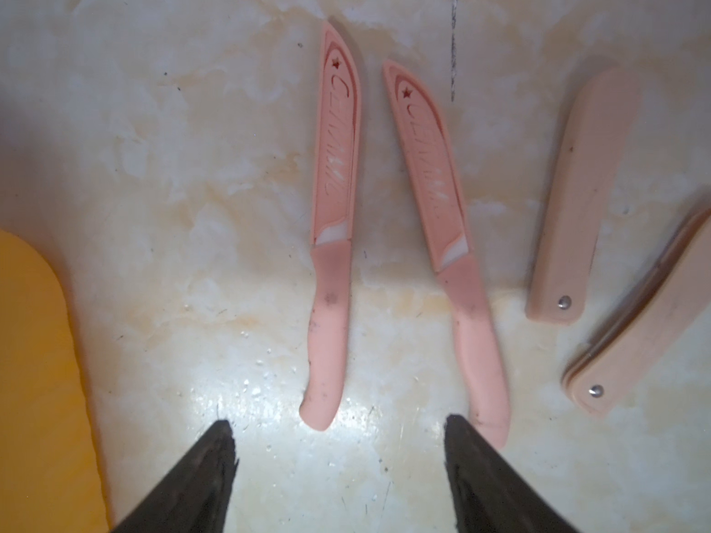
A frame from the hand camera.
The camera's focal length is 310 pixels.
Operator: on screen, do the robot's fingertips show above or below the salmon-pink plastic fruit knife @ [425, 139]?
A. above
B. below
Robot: B.
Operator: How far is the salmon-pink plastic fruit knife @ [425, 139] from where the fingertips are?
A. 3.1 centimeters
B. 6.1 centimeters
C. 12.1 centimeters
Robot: C.
